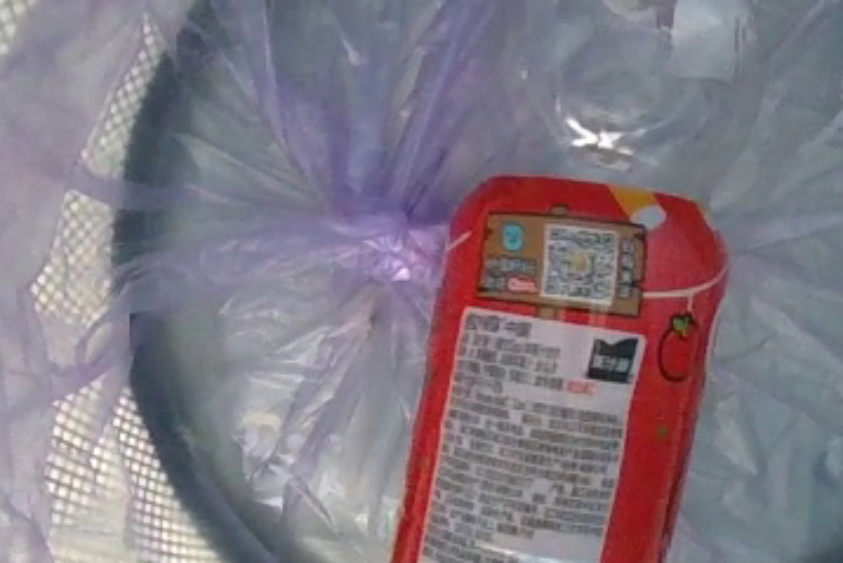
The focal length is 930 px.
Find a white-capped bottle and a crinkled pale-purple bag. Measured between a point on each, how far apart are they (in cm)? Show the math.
White-capped bottle: at (547, 493), depth: about 17.5 cm
Crinkled pale-purple bag: at (326, 236), depth: about 23.5 cm
Offset across the image: about 7.7 cm
Depth offset = 23.5 - 17.5 = 6.0 cm
Distance = sqrt(offset across the image^2 + depth offset^2) = sqrt(7.7^2 + 6.0^2) = 9.8 cm
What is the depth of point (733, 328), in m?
0.236
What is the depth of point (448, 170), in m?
0.232
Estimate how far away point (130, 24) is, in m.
0.229
